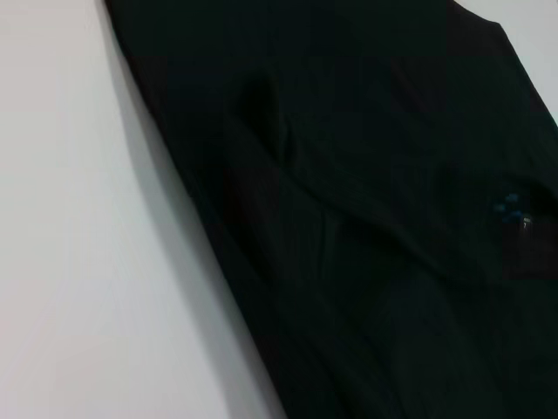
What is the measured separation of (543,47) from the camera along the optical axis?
0.71 meters

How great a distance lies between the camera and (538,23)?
0.76 m

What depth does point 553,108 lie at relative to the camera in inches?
23.73

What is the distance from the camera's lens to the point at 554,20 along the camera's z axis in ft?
2.77
